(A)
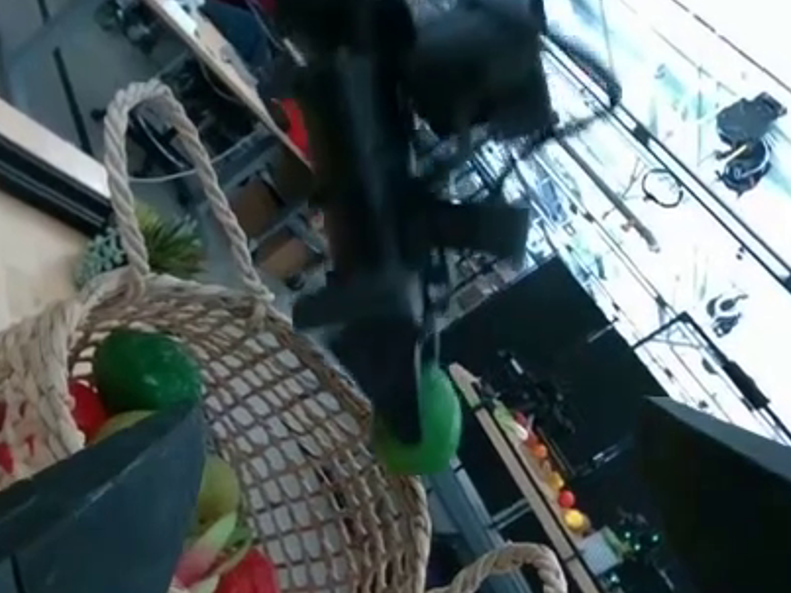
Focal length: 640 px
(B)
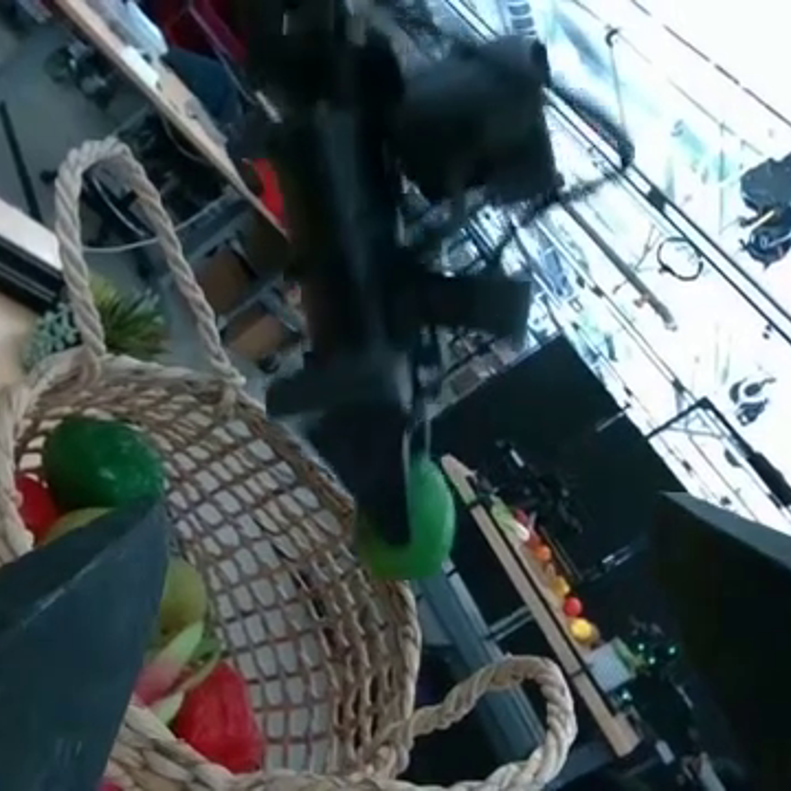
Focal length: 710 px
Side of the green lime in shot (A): left.
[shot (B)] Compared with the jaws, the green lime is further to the left in the image.
